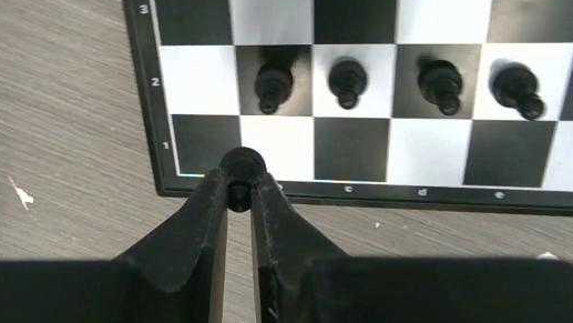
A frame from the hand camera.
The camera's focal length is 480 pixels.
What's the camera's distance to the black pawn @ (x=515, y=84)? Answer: Approximately 174 mm.
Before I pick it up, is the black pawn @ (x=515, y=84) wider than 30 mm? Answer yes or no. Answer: No.
